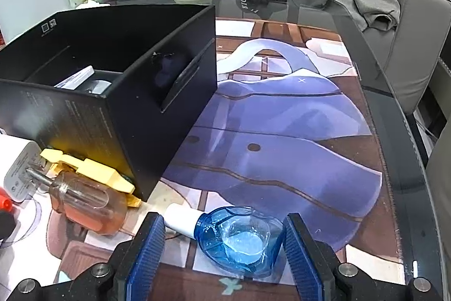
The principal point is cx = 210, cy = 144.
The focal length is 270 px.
Please state where the small blue bottle is relative to the camera as three numbers (x, y, z) in cm, using axes x right, y down, z forward.
(0.7, 3.5, 10.5)

